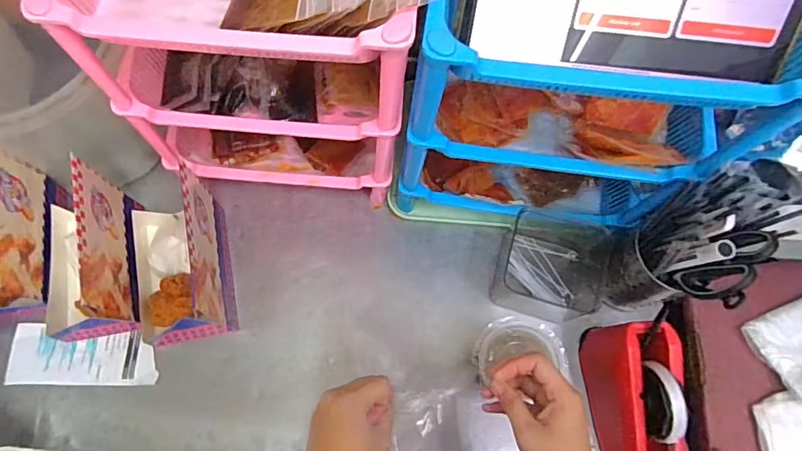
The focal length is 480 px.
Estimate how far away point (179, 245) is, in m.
0.52
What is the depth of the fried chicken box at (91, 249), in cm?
57.8
